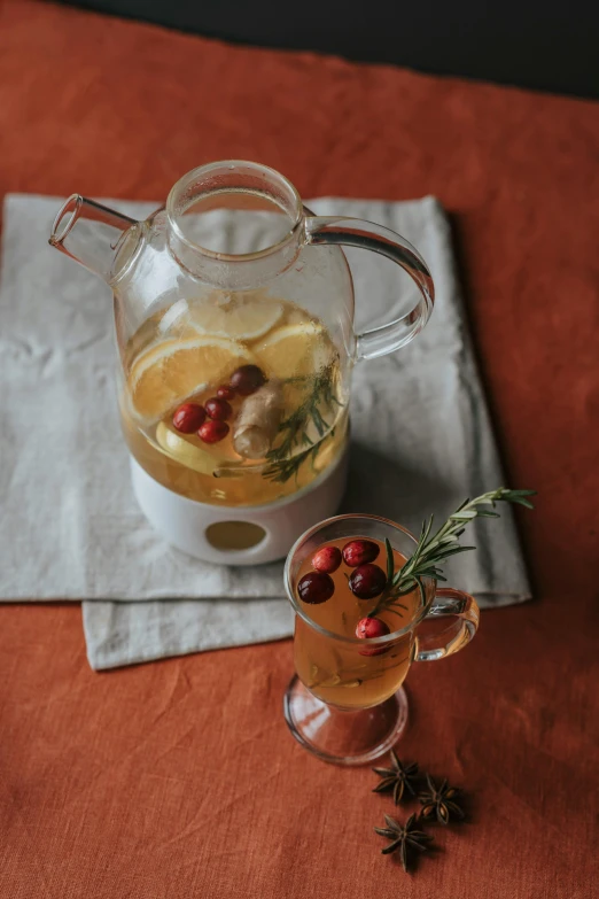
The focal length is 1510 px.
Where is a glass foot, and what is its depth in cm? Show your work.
Pixel: (343, 726)
Edge pixels: (285, 718), (402, 733)
Size in the image = √((402 - 285)² + (733 - 718)²) = 118 px
Actual size ≈ 7.0 cm
Distance from the camera = focal length × actual size / size in the image = 1510 × 7.0 / 118 = 89.6 cm
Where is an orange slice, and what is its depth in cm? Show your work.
Pixel: (180, 372)
Edge pixels: (130, 395), (240, 345)
Size in the image = √((240 - 130)² + (395 - 345)²) = 121 px
Actual size ≈ 7.0 cm
Distance from the camera = focal length × actual size / size in the image = 1510 × 7.0 / 121 = 87.4 cm
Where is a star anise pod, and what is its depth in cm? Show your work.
Pixel: (403, 838)
Edge pixels: (375, 827), (426, 849)
Size in the image = √((426 - 375)² + (849 - 827)²) = 56 px
Actual size ≈ 3.1 cm
Distance from the camera = focal length × actual size / size in the image = 1510 × 3.1 / 56 = 83.6 cm
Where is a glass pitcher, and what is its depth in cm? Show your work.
Pixel: (235, 354)
Edge pixels: (218, 164), (253, 560)
Size in the image = √((253 - 218)² + (560 - 164)²) = 398 px
Actual size ≈ 23.0 cm
Distance from the camera = focal length × actual size / size in the image = 1510 × 23.0 / 398 = 87.3 cm
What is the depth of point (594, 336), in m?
1.09
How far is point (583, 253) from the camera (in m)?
1.14
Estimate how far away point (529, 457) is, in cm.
102.7
